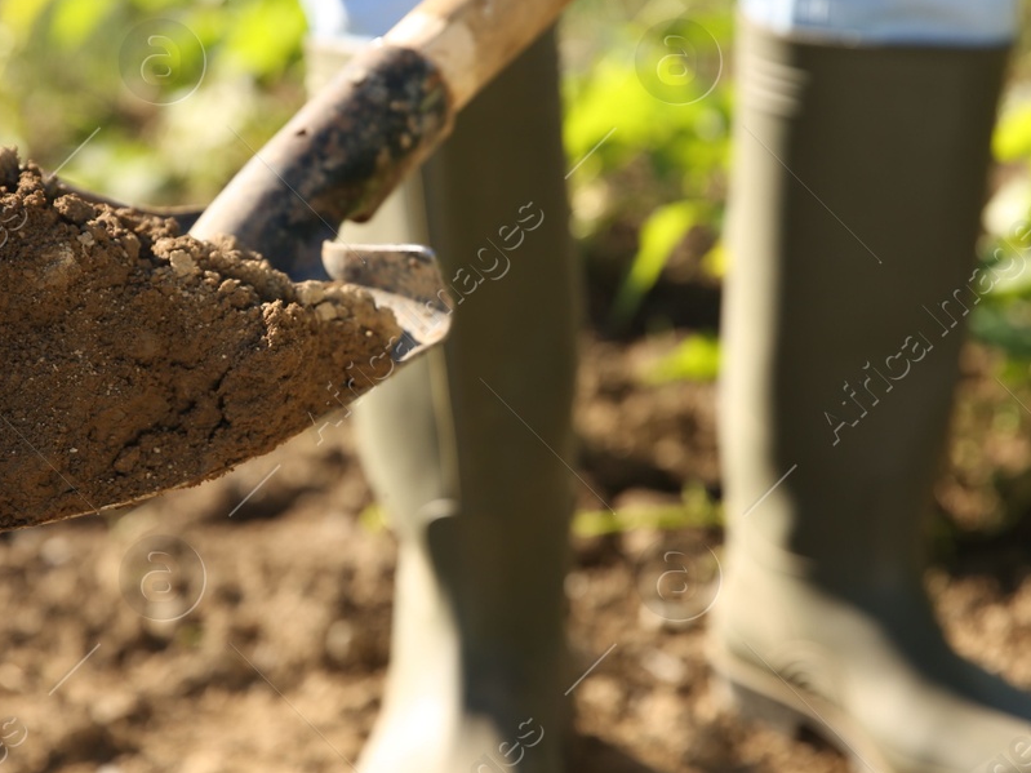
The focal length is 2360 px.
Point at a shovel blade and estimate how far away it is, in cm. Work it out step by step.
Pixel: (396, 289)
Endpoints: (330, 240), (447, 334)
Apparent size = sqrt((447 - 330)^2 + (334 - 240)^2) = 150 px
True size: about 5.4 cm
Distance = focal length * true size / apparent size = 2360 * 5.4 / 150 = 85.0 cm
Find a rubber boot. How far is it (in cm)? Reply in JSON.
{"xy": [475, 512], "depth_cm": 100.2}
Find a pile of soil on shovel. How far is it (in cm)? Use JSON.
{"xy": [21, 358], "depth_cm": 78.6}
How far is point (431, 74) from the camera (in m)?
0.826
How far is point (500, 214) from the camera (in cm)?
98.2
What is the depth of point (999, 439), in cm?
127.5
